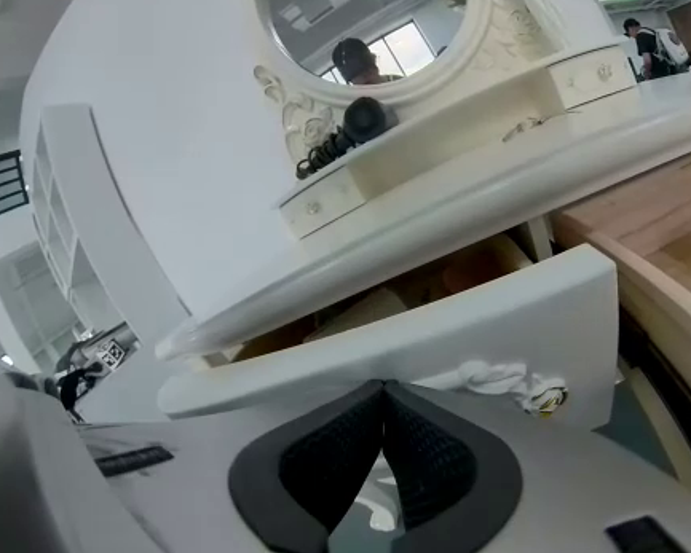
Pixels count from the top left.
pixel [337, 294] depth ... 15 cm
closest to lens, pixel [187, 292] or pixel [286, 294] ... pixel [286, 294]
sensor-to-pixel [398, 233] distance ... 13 cm
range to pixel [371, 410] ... 10 cm
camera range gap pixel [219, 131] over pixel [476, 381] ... 46 cm
